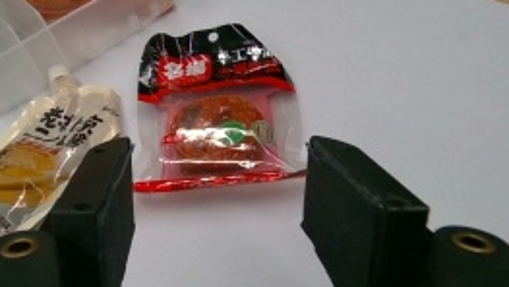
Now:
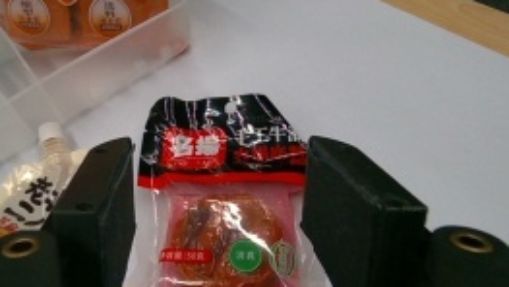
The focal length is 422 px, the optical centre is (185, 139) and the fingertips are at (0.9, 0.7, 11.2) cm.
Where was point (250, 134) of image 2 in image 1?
[231, 57]
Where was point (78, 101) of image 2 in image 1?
[80, 54]
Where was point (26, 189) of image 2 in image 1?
[40, 118]
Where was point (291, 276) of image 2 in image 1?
[271, 144]
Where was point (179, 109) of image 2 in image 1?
[169, 43]
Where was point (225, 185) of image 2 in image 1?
[212, 91]
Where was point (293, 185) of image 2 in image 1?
[269, 86]
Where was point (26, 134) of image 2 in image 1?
[37, 80]
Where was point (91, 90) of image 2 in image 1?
[92, 42]
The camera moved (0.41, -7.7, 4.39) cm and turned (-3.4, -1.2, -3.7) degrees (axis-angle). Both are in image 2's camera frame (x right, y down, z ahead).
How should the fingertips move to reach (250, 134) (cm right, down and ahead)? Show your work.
Same point in image 1: (231, 57)
Lens distortion: small
Without the rotation = (231, 57) rotated by (3.4, 1.2, 3.7) degrees = (247, 34)
Parallax in y = 34 - 134 = -100 px
Pixels from centre = 34 - 139 = -105 px
Depth = (focal length · move down - pixels from centre · move ahead) / parallax = (422 · (-7.7) - (-105) · 4.39) / (-100) = (-3249.4 - (-460.95)) / (-100) = -2788.45 / (-100) = 27.9 cm
Right of the camera = (x - centre x) · depth / focal length = (250 - 185) · 27.9 / 422 = 4.3 cm
Down from the camera = (y - centre y) · depth / focal length = (134 - 139) · 27.9 / 422 = -0.3 cm
From the fingertips = (right, down, depth) - fingertips = (4.3, -0.3, 27.9) - (0.9, 0.7, 11.2) = (3.4, -1.0, 16.7) cm
If I closed now, would that point be between the fingertips? no
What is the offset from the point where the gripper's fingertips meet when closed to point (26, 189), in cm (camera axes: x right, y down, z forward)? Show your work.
Same point in image 1: (40, 118)
Lens distortion: small
Without the rotation = (40, 118) rotated by (3.4, 1.2, 3.7) degrees = (52, 84)
Parallax in y = 84 - 189 = -105 px
Pixels from centre = 84 - 139 = -55 px
Depth = (focal length · move down - pixels from centre · move ahead) / parallax = (422 · (-7.7) - (-55) · 4.39) / (-105) = (-3249.4 - (-241.45)) / (-105) = -3007.95 / (-105) = 28.6 cm
Right of the camera = (x - centre x) · depth / focal length = (26 - 185) · 28.6 / 422 = -10.8 cm
Down from the camera = (y - centre y) · depth / focal length = (189 - 139) · 28.6 / 422 = 3.4 cm
From the fingertips = (right, down, depth) - fingertips = (-10.8, 3.4, 28.6) - (0.9, 0.7, 11.2) = (-11.7, 2.7, 17.4) cm
If I closed now, would that point be between the fingertips? no
